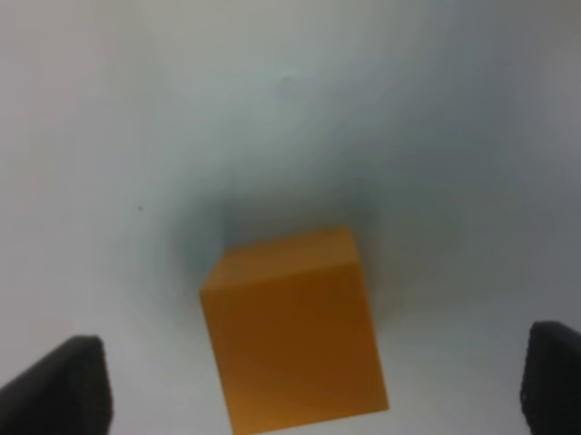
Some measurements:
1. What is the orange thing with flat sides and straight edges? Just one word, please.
Block
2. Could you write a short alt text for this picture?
An orange block rests on a pale grey surface between two dark gripper fingertips.
3. What depth does the camera see the cube near (295, 331) at, in cm?
About 12.7 cm
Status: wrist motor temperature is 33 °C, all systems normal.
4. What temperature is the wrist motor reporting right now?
The wrist motor is reporting 33 °C.
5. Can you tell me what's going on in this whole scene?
The camera looks at a plain, pale surface with a single orange block on it. Dark, blurry gripper fingertips show at the lower left and lower right edges. Soft shadows fall across the surface behind the block.
6. Based on the wrist camera, what up or down move of the end effector aligns it with the cube near (295, 331), in cm?
Up by 0.1 cm
